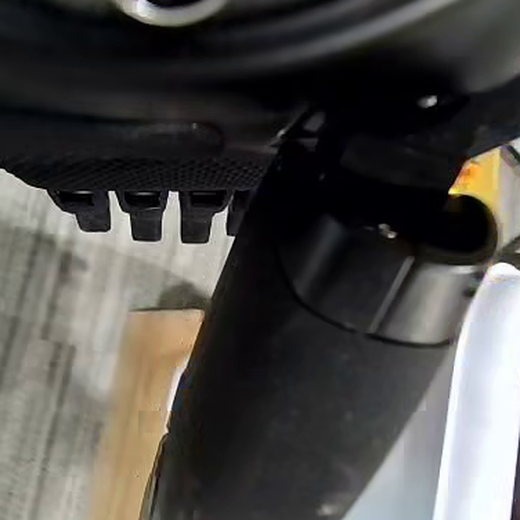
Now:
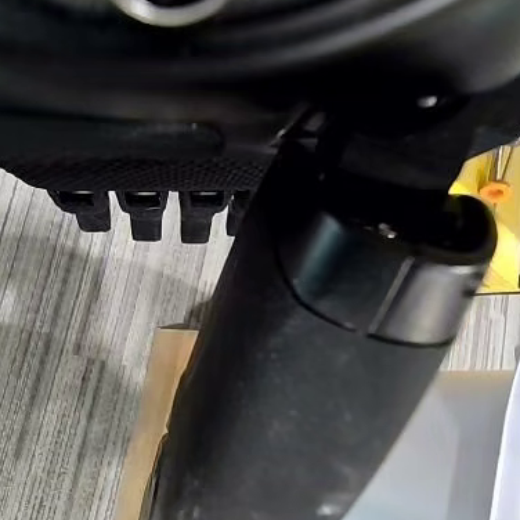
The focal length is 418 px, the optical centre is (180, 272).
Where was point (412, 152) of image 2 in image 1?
on the gripper
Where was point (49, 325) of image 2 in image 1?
[14, 308]
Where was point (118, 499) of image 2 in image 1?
[89, 486]
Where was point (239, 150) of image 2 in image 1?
on the gripper
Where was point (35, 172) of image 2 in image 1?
on the gripper
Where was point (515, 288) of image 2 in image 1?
hidden
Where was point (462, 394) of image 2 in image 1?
hidden
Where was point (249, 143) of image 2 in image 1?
on the gripper
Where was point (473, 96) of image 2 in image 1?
on the gripper
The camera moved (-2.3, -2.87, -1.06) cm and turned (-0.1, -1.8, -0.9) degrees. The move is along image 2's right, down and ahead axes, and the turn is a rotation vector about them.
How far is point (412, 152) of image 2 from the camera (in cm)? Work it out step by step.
In image 1: it moves with the camera, so can't triangulate
Estimated depth ≈ 5.3 cm
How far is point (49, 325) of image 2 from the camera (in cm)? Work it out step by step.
In image 1: (14, 308)
Lens distortion: small
Without the rotation = (14, 308) rotated by (0.1, 1.8, 0.9) degrees = (29, 304)
Disparity in y = 304 − 325 = -21 px
Pixels from centre = 304 − 272 = 32 px
Depth = (focal length × move down − pixels from centre × move ahead) / disparity = (418 × (-2.87) − 32 × (-1.06)) / (-21) = (-1199.66 − (-33.92)) / (-21) = -1165.74 / (-21) = 55.5 cm
